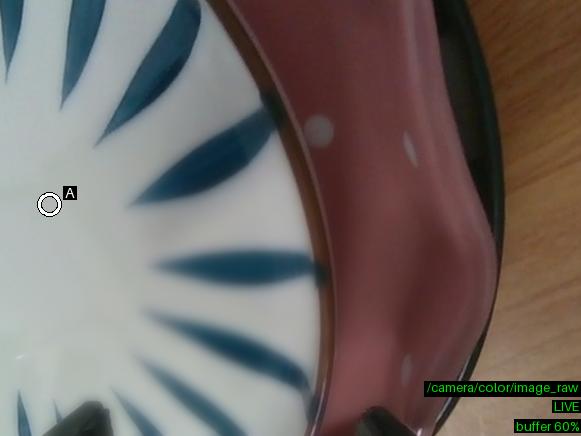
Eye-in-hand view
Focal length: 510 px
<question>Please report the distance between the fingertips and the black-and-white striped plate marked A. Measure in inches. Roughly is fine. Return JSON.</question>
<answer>{"result_in": 3}</answer>
